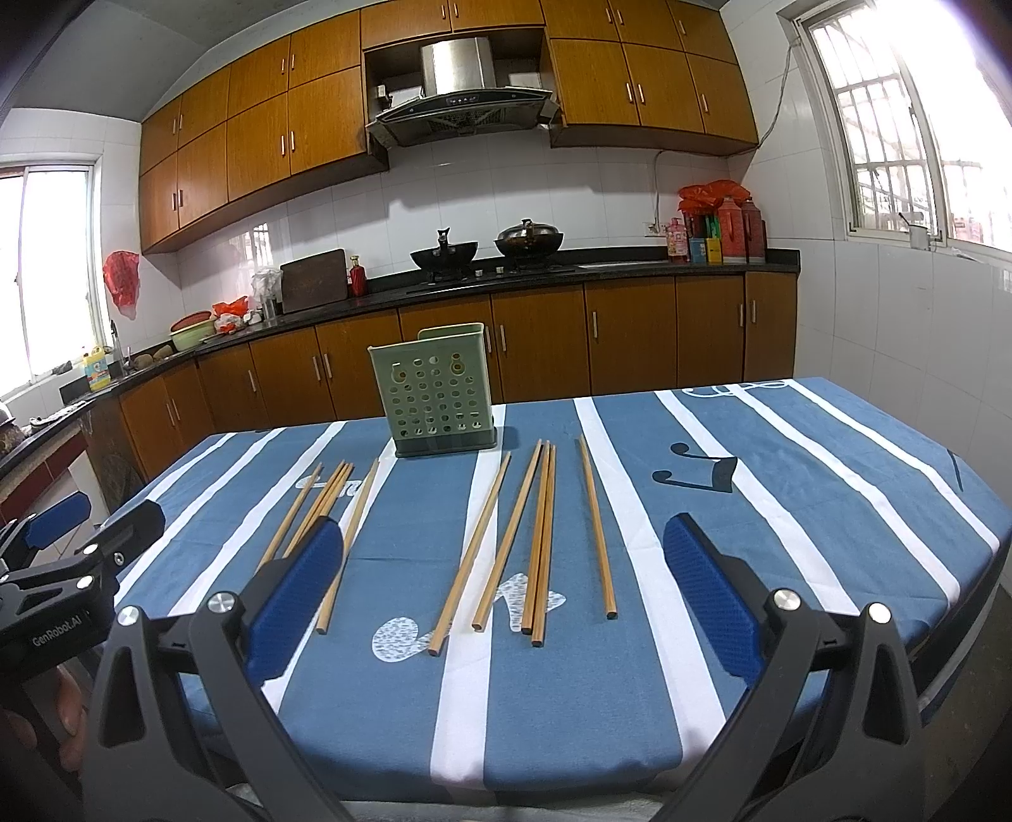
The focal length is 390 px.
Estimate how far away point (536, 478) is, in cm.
39.8
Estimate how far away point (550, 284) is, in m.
1.49
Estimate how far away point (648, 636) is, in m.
0.20
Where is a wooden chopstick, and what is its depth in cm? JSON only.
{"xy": [451, 603], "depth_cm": 24.9}
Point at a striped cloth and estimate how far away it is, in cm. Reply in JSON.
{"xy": [412, 720], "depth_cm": 16.3}
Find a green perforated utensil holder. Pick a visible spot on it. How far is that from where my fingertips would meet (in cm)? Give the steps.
Where the fingertips would meet: at (508, 519), depth ≈ 12.9 cm
Green perforated utensil holder: at (434, 380), depth ≈ 43.8 cm
Ahead = object depth − fingertip depth = 43.8 − 12.9 = 30.9 cm
Right of the fingertips ≈ -8.2 cm
Down from the fingertips ≈ -7.2 cm
Total distance = √(ahead² + right² + down²) = √(30.9² + (-8.2)² + (-7.2)²) = 32.8 cm
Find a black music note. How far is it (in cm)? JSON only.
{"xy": [725, 466], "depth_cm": 36.3}
